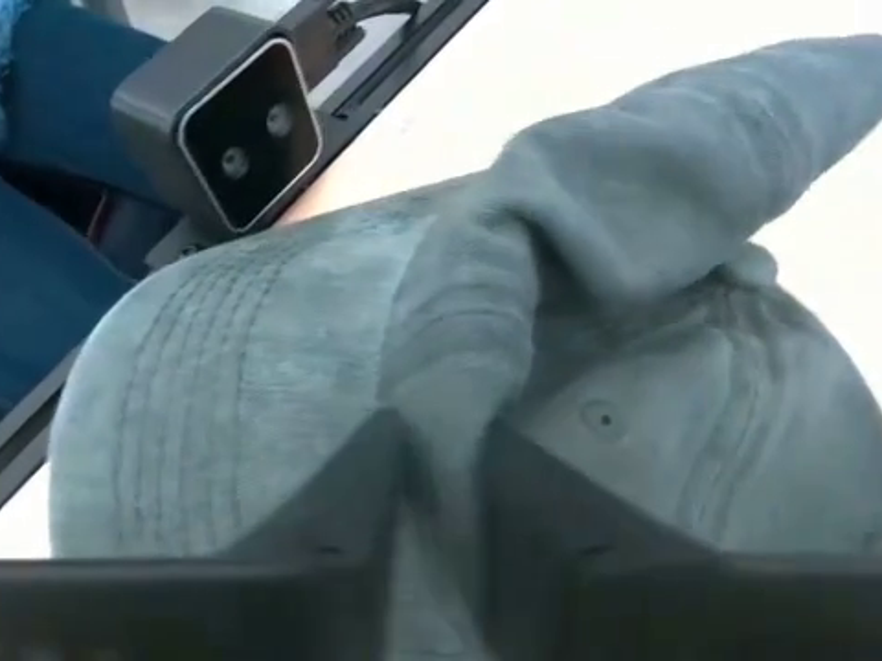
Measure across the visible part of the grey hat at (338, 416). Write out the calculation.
Real span ≈ 16.8 cm
Opposite edges: (52, 480), (807, 312)
Span in the image = √((807 - 52)² + (480 - 312)²) = 773 px
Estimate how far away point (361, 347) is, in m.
0.114
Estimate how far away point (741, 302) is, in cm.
13.2
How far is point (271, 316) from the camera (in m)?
0.124
